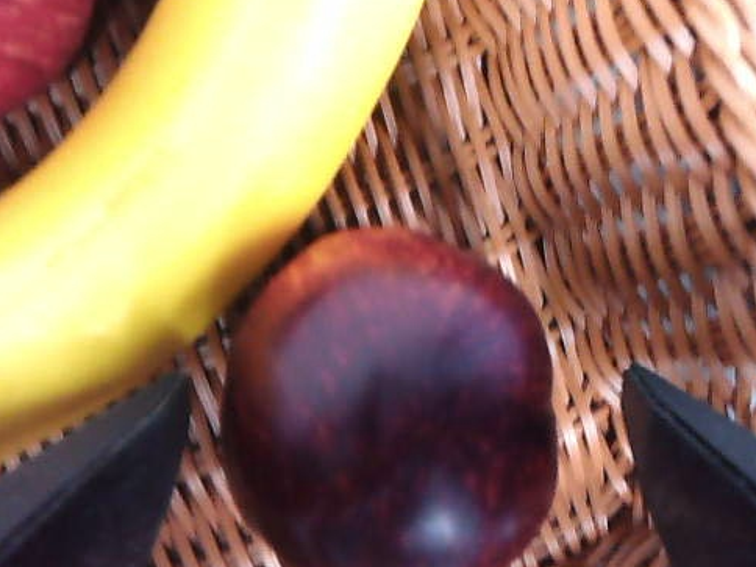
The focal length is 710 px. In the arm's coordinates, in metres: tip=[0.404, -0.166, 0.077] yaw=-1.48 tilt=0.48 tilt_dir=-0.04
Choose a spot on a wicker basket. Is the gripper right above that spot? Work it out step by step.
Wicker basket: pixel (586, 122)
Where the gripper would land: (414, 388)
Gap right in the image ≈ 0.037 m
Gap up in the image ≈ 0.051 m
Image right, in the arm's axes = (cos(yaw), sin(yaw)) = (cos(-1.48), sin(-1.48)) = (0.091, -0.996)
Image up, in the arm's axes = (-sin(yaw), cos(yaw)) = (0.996, 0.091)
Move = gap right · image right + gap up · image up = 0.037 · (0.091, -0.996) + 0.051 · (0.996, 0.091) = (0.054, -0.032) m
Goal = tip + move = (0.404, -0.166) + (0.054, -0.032) = (0.458, -0.198) m
Distance to move = √(0.054² + (-0.032)²) = 0.063 m
Lined up (within 0.02 m)? 0.063 ≥ 0.02, so no
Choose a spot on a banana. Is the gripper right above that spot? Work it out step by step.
Banana: pixel (55, 295)
Where the gripper would land: (414, 388)
Gap right in the image ≈ -0.058 m
Gap up in the image ≈ 0.016 m
Image right, in the arm's axes = (cos(yaw), sin(yaw)) = (cos(-1.48), sin(-1.48)) = (0.091, -0.996)
Image up, in the arm's axes = (-sin(yaw), cos(yaw)) = (0.996, 0.091)
Move = gap right · image right + gap up · image up = -0.058 · (0.091, -0.996) + 0.016 · (0.996, 0.091) = (0.011, 0.059) m
Goal = tip + move = (0.404, -0.166) + (0.011, 0.059) = (0.415, -0.107) m
Distance to move = √(0.011² + 0.059²) = 0.060 m
Lined up (within 0.02 m)? 0.060 ≥ 0.02, so no
